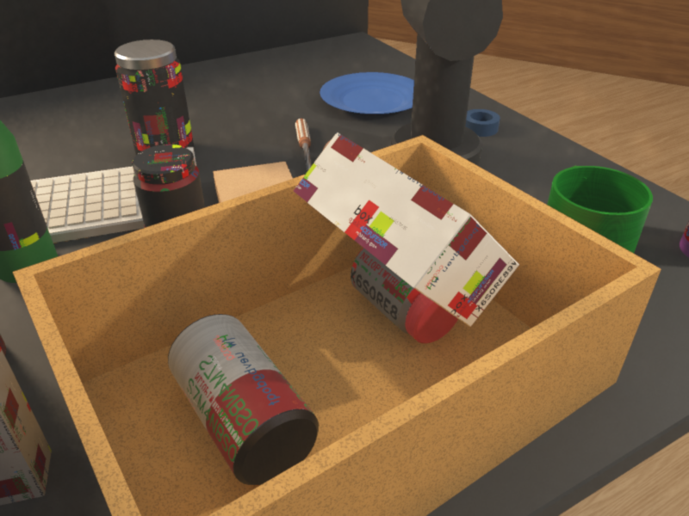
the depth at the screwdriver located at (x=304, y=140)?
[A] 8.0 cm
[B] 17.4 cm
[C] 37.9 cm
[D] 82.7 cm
D
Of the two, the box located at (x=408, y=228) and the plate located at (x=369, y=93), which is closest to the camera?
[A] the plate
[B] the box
B
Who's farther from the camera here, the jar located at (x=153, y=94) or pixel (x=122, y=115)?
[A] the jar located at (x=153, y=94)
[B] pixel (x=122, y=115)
B
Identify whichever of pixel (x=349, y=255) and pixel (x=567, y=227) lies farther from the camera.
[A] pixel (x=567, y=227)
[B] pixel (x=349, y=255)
B
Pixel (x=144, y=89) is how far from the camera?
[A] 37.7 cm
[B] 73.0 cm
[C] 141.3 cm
B
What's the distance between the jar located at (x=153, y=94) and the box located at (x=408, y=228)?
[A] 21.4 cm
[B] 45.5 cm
B
